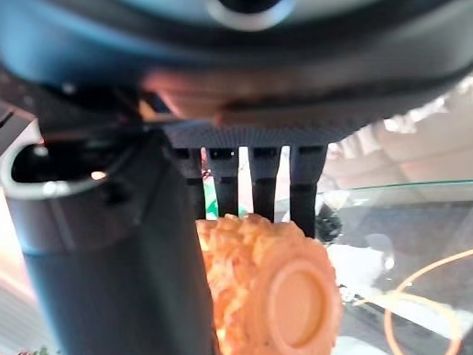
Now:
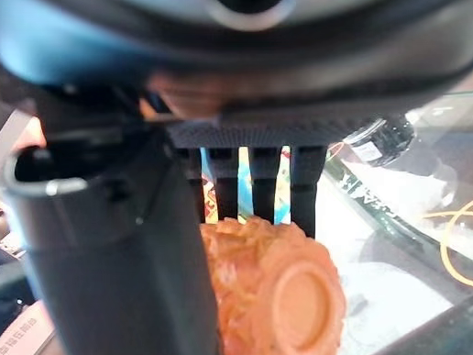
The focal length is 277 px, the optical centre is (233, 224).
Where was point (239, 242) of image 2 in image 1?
moved
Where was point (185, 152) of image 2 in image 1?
on the gripper
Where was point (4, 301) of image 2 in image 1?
out of view
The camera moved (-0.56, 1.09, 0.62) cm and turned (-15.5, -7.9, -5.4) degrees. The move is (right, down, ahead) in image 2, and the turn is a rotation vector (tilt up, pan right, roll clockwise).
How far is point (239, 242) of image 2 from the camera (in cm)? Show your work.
Same point in image 1: it moved, so can't triangulate
Depth: about 10.7 cm
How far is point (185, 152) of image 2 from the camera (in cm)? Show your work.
Same point in image 1: it moves with the camera, so can't triangulate
Depth: about 11.8 cm
